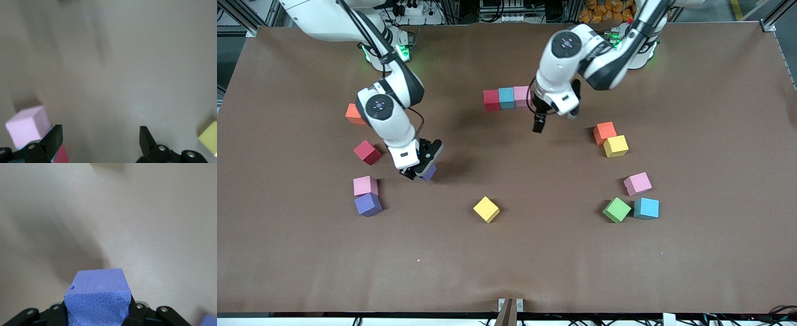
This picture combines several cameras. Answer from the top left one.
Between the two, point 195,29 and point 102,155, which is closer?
point 195,29

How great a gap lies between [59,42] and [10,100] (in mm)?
194

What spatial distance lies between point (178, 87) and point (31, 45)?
35.5cm

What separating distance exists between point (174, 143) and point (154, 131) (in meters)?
0.068

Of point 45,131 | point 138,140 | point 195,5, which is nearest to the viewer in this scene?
point 195,5

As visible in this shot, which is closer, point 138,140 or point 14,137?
point 14,137

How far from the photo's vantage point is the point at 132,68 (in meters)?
0.305

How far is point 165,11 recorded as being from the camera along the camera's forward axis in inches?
10.79

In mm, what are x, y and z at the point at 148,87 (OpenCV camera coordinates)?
(93, 11, 316)

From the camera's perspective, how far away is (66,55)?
297 mm

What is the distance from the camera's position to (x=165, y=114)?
33.5 cm

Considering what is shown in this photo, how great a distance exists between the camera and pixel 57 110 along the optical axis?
332mm

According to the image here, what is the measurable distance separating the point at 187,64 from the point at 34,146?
32.5 cm

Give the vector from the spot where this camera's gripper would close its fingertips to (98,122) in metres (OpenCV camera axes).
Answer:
(-0.018, 0.040, 0.175)

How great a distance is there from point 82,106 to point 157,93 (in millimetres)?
190

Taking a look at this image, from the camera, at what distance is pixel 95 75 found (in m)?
0.308

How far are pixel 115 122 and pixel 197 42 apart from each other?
26.8 centimetres

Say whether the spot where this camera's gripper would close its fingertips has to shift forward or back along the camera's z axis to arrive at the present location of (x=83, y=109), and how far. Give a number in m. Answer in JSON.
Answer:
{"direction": "forward", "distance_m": 0.166}

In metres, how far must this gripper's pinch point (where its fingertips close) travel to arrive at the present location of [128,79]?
0.172

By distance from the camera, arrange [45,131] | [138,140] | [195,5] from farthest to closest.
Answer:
1. [138,140]
2. [45,131]
3. [195,5]

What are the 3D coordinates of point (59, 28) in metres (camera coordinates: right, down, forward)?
(-0.109, -0.118, 0.282)

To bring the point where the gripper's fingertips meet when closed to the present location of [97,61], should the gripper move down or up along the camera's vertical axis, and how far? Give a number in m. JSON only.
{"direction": "up", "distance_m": 0.112}

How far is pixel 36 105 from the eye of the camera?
329 millimetres

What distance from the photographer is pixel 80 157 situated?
367 mm

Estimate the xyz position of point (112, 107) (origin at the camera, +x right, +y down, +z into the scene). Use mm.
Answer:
(8, 61, 329)

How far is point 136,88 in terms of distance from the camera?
31.7cm

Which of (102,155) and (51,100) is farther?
(102,155)
